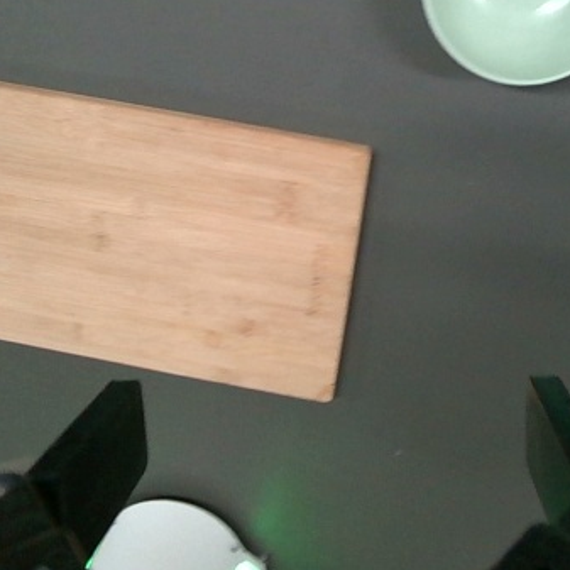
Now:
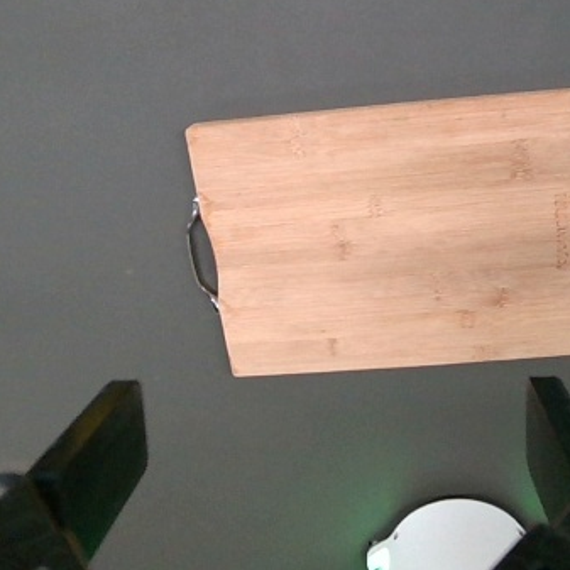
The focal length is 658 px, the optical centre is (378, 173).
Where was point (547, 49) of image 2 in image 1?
[338, 99]
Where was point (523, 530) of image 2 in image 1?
[240, 546]
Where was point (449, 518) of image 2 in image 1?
[164, 518]
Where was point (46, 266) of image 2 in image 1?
out of view
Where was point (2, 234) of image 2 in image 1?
out of view
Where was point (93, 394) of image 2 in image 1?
out of view
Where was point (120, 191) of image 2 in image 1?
out of view
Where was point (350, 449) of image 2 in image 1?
hidden
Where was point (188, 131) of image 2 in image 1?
out of view
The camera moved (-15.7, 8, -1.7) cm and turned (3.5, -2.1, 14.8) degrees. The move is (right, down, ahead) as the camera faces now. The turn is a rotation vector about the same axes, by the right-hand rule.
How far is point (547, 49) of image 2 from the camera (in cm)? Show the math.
In image 1: (338, 99)
Lens distortion: small
Without the rotation = (338, 99) rotated by (-3.5, 2.1, -14.8) degrees = (350, 149)
Shift in x = 350 - 547 = -197 px
Pixels from centre = 350 - 378 = -28 px
Depth = (focal length * move right - pixels from centre * move ahead) / shift = (658 * (-15.7) - (-28) * (-1.7)) / (-197) = (-10330.6 - 47.6) / (-197) = -10378.2 / (-197) = 52.7 cm
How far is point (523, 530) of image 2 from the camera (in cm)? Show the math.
In image 1: (240, 546)
Lens distortion: small
Without the rotation = (240, 546) rotated by (-3.5, 2.1, -14.8) degrees = (368, 620)
Shift in x = 368 - 523 = -155 px
Pixels from centre = 368 - 378 = -10 px
Depth = (focal length * move right - pixels from centre * move ahead) / shift = (658 * (-15.7) - (-10) * (-1.7)) / (-155) = (-10330.6 - 17) / (-155) = -10347.6 / (-155) = 66.8 cm
